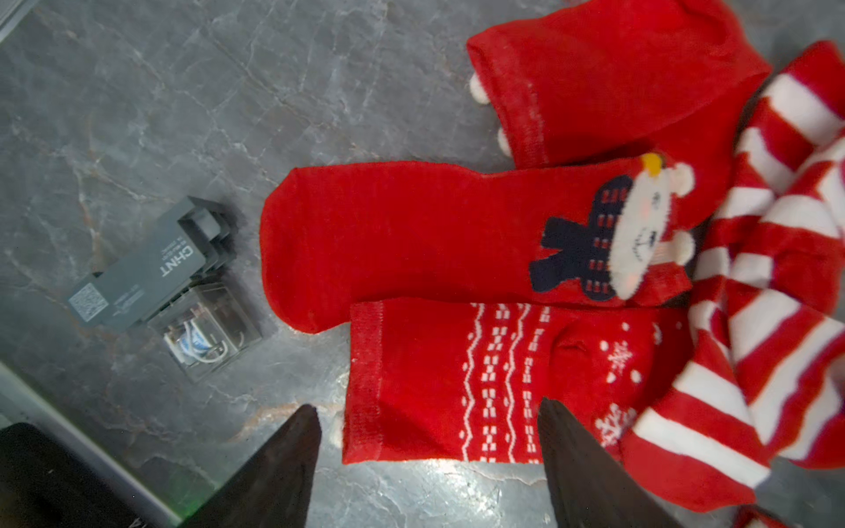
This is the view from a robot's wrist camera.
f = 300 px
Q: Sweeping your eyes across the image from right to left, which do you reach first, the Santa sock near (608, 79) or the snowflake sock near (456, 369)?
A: the Santa sock
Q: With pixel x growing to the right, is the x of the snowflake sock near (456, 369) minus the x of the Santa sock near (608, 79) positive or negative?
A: negative
